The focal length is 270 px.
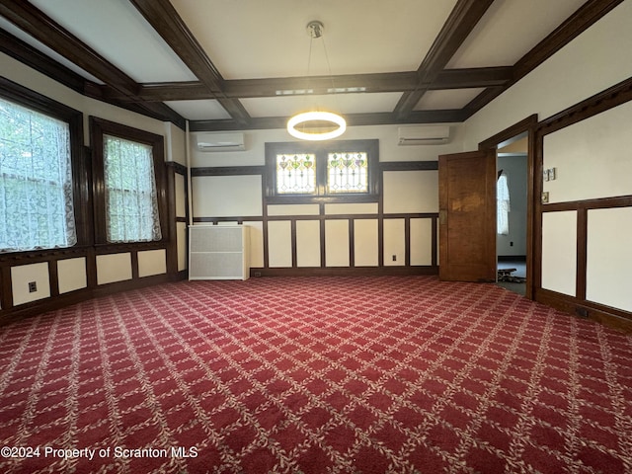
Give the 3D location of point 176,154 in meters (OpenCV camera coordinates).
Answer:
(-2.68, -1.58, 5.19)

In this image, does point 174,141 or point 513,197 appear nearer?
point 174,141

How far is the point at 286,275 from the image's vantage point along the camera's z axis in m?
5.55

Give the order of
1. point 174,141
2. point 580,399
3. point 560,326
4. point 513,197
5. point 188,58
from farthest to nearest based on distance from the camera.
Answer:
point 513,197 > point 174,141 > point 188,58 > point 560,326 > point 580,399

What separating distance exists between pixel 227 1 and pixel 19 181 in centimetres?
300

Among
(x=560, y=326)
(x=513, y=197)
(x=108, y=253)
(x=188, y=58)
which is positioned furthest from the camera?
(x=513, y=197)

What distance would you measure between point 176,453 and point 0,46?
432 cm

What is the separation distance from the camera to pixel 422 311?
3146 mm

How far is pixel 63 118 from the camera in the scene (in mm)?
3584

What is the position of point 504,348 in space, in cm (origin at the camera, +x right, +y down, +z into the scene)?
(153, 90, 220)

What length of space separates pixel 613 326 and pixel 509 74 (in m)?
3.31

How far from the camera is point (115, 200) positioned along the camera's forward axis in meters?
4.23

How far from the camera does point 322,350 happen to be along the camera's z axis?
2193mm

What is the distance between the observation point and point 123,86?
3.80 meters

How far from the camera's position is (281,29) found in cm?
290

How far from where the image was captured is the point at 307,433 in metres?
1.31

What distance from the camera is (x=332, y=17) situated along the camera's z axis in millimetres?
2754

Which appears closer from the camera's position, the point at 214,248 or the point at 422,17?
the point at 422,17

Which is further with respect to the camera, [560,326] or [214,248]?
[214,248]

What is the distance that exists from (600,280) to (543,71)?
2.50 m

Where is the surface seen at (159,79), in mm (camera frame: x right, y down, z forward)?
(-2265, -2279, 3918)

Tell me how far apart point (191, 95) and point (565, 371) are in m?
5.20

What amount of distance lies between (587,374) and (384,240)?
3.78 metres
